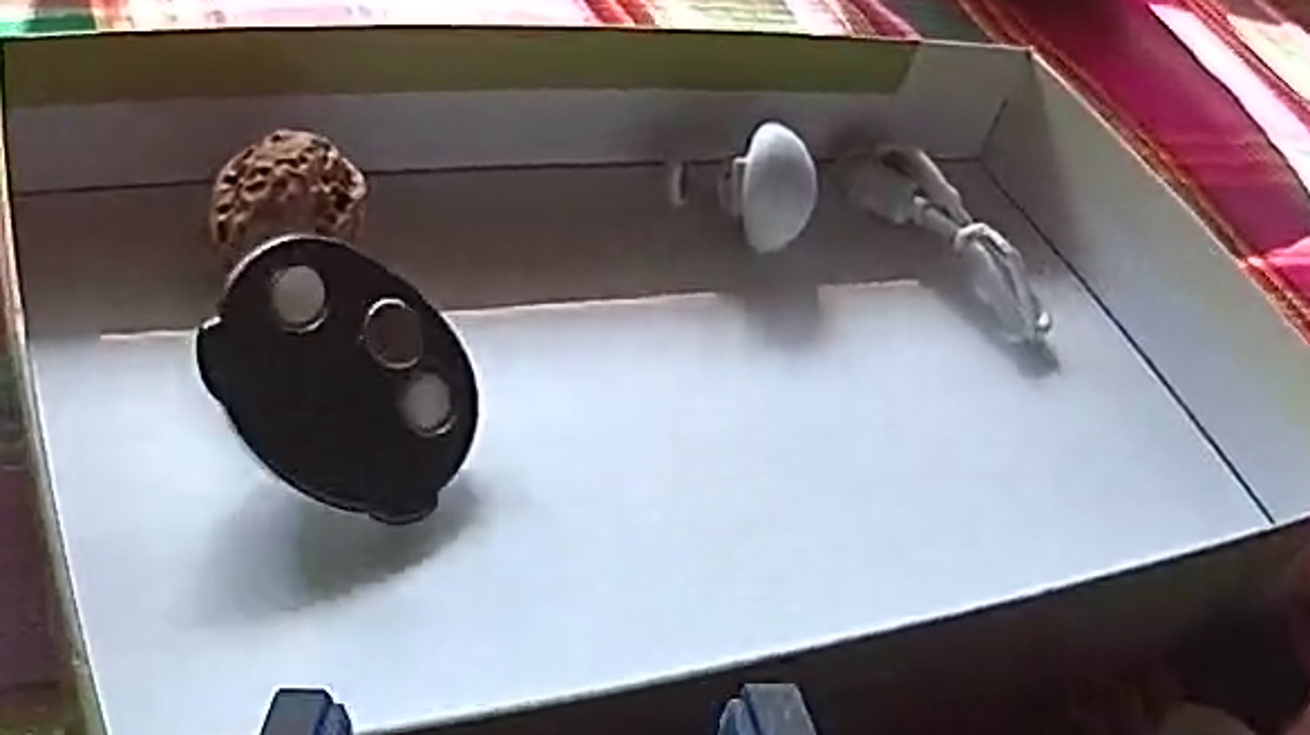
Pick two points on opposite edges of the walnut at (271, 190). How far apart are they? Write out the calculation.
Actual size ≈ 2.6 cm
Endpoints: (212, 200), (362, 176)
Size in the image = sqrt((362 - 212)^2 + (200 - 176)^2) = 152 px
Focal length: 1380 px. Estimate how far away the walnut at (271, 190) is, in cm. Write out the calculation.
Distance from the camera = focal length * actual size / size in the image = 1380 * 2.6 / 152 = 23.6 cm
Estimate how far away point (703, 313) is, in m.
0.270
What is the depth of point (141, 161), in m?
0.253
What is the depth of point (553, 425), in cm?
23.8
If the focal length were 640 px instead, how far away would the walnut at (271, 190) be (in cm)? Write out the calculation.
Distance from the camera = focal length * actual size / size in the image = 640 * 2.6 / 152 = 10.9 cm
